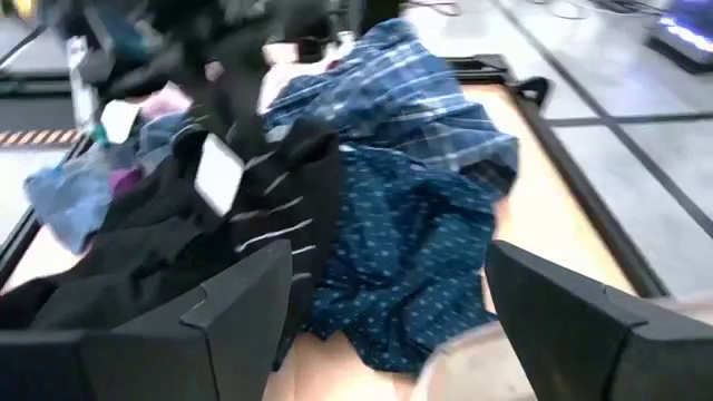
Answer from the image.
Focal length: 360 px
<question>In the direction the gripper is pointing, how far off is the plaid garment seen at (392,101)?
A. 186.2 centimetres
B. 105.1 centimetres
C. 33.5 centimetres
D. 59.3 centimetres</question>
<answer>C</answer>
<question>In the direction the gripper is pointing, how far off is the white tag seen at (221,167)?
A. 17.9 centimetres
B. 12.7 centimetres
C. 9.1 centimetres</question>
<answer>A</answer>
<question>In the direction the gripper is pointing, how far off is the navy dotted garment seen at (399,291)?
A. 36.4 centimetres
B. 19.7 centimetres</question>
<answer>B</answer>
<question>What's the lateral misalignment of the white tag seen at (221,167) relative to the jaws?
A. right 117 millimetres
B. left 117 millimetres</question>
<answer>B</answer>
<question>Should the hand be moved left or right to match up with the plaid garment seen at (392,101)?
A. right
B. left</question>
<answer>A</answer>
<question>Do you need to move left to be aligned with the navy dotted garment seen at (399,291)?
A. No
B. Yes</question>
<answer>A</answer>
